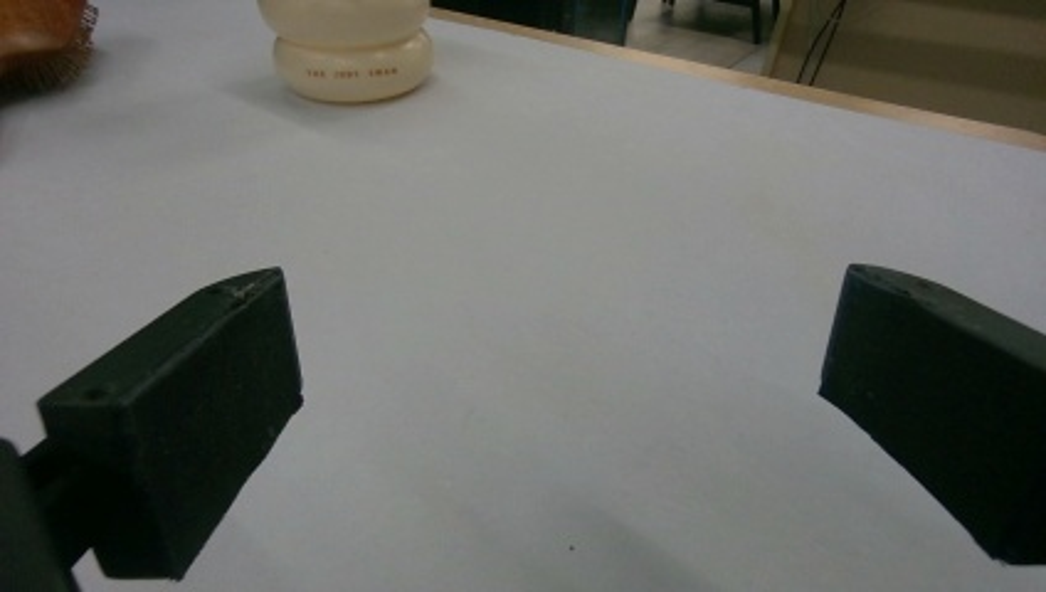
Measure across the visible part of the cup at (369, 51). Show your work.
Actual size ≈ 9.6 cm
Edges: (275, 51), (432, 51)
Apparent size = 432 − 275 = 157 px
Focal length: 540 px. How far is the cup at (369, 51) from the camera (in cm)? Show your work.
Distance from the camera = focal length × actual size / apparent size = 540 × 9.6 / 157 = 33.0 cm
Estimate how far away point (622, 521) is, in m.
0.134
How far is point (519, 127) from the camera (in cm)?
31.7
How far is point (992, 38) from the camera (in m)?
1.118
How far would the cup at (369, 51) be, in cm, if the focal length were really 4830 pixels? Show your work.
Distance from the camera = focal length × actual size / apparent size = 4830 × 9.6 / 157 = 295.3 cm
